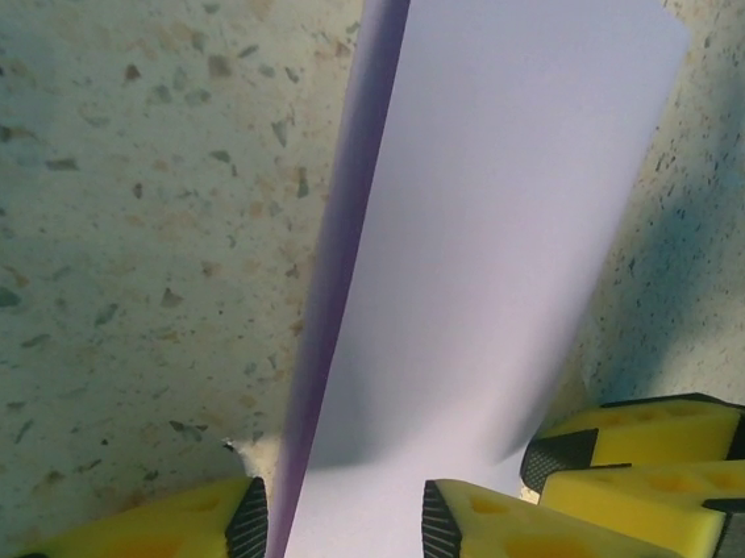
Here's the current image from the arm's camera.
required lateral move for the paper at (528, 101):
right
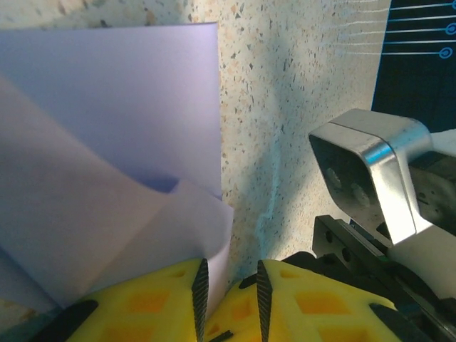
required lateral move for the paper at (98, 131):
left
